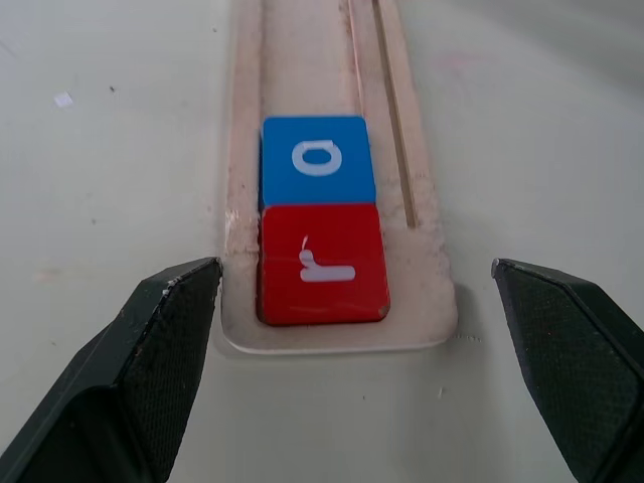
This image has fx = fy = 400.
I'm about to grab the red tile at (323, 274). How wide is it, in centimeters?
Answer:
3.1 cm
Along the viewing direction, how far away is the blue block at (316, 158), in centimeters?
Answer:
11.2 cm
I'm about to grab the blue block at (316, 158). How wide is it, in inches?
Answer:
1.2 in
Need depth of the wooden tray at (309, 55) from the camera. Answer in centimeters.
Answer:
14.2 cm
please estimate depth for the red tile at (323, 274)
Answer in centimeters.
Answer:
9.8 cm
